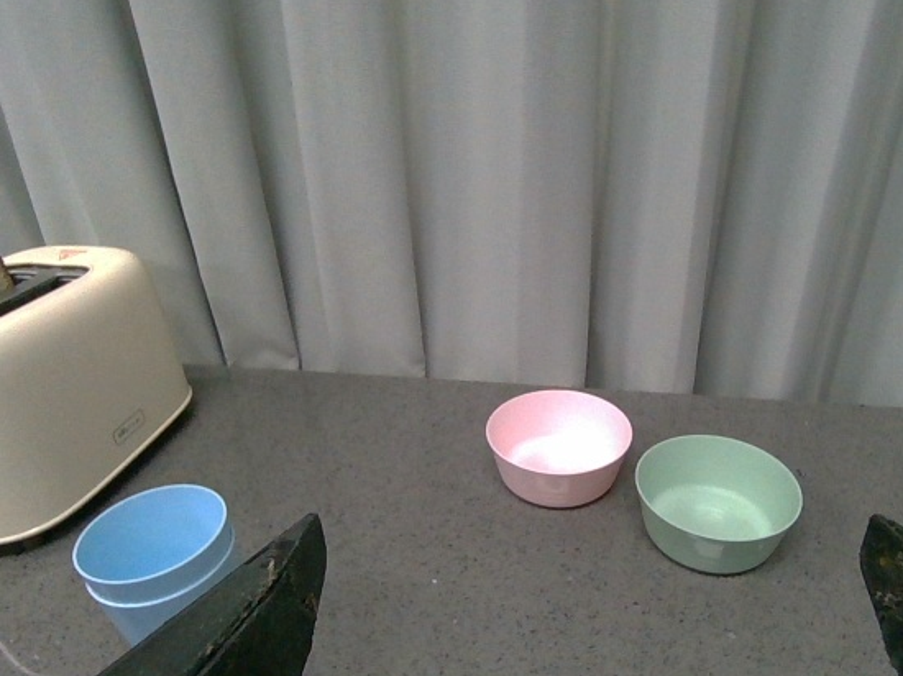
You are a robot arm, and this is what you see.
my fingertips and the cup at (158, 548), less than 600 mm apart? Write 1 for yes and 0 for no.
1
